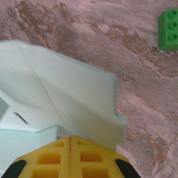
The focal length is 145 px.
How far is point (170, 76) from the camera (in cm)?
19.4
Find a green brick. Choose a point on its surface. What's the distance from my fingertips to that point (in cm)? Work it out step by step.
Where the fingertips would meet: pixel (70, 144), depth ≈ 9.3 cm
Green brick: pixel (172, 29), depth ≈ 18.2 cm
Ahead = object depth - fingertip depth = 18.2 - 9.3 = 8.9 cm
Right of the fingertips ≈ 13.1 cm
Down from the fingertips ≈ -11.1 cm
Straight-line distance = sqrt(ahead^2 + right^2 + down^2) = sqrt(8.9^2 + 13.1^2 + (-11.1)^2) = 19.3 cm
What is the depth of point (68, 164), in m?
0.06
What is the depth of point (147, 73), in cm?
19.8
